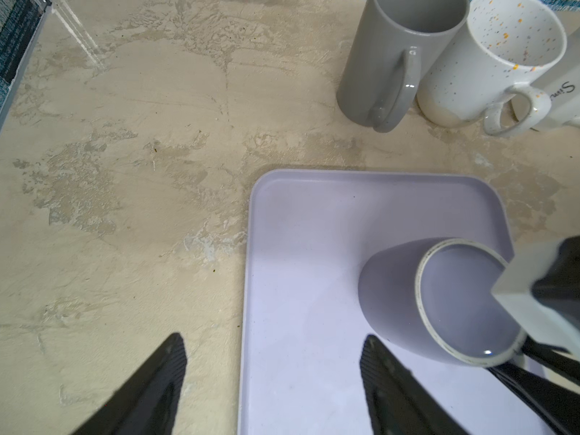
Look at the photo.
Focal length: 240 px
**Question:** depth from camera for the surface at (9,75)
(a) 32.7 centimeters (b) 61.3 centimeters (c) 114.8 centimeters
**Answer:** (a) 32.7 centimeters

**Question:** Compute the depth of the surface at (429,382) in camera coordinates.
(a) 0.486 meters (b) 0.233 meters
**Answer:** (b) 0.233 meters

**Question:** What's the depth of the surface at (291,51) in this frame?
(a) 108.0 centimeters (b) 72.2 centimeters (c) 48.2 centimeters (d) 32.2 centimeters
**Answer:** (d) 32.2 centimeters

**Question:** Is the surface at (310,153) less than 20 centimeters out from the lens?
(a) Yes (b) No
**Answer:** (b) No

